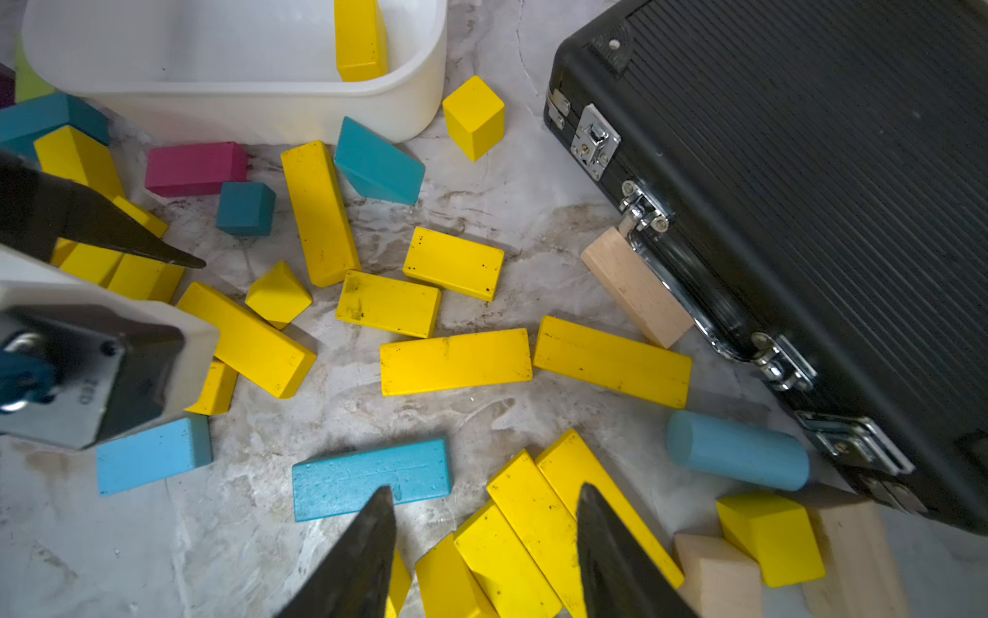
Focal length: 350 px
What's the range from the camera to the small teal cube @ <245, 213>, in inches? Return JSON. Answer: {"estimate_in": 9.1}
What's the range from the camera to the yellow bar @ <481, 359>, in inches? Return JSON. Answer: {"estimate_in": 8.2}
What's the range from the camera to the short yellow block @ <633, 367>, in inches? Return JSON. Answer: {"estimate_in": 8.1}
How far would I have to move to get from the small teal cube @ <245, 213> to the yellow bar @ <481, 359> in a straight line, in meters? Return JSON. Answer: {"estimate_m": 0.182}
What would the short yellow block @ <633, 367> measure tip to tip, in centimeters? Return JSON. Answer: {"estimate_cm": 9.1}
